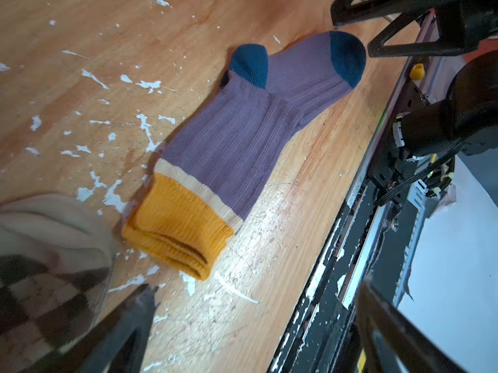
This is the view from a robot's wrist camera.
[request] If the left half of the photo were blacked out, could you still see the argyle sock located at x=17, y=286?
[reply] no
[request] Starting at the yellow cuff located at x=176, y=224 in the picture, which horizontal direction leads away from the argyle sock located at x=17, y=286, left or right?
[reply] right
